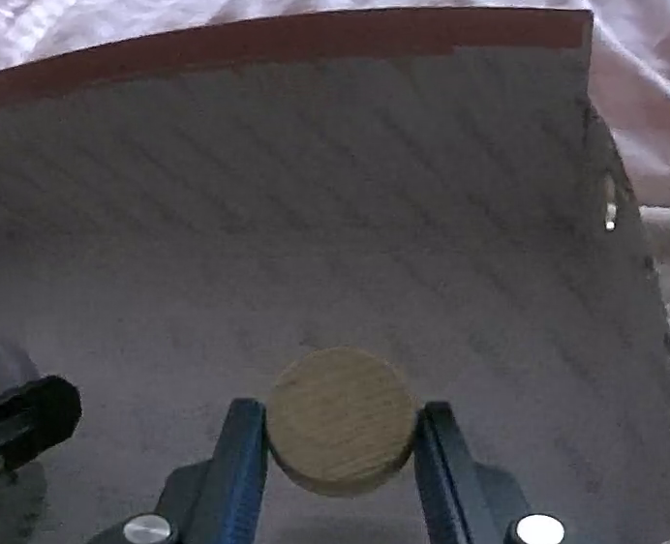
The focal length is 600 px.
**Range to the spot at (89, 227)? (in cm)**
26.3

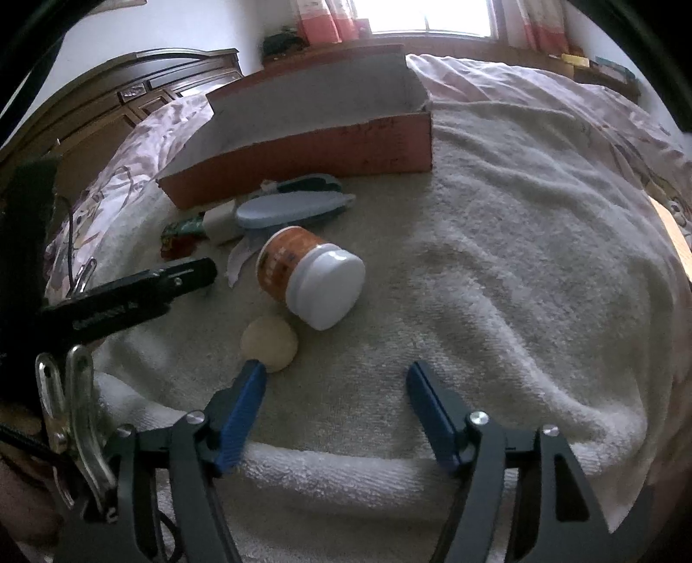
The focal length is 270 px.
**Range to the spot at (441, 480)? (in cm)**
7.3

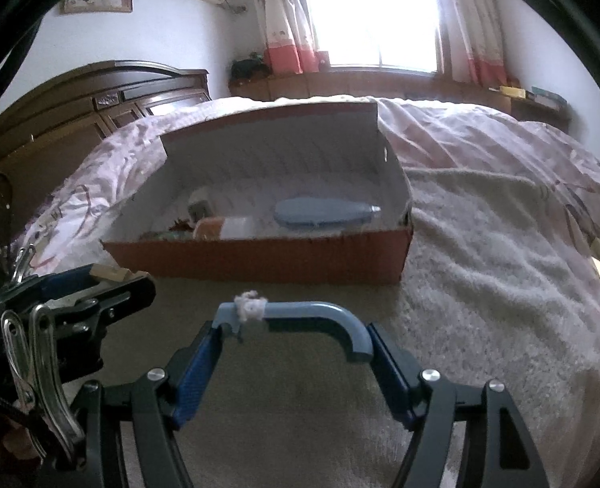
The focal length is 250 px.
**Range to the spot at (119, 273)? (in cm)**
13.5

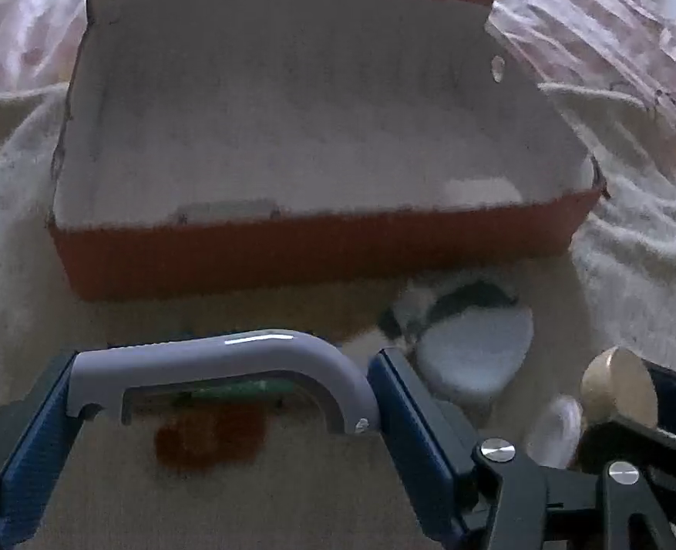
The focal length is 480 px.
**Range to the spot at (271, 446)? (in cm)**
17.3

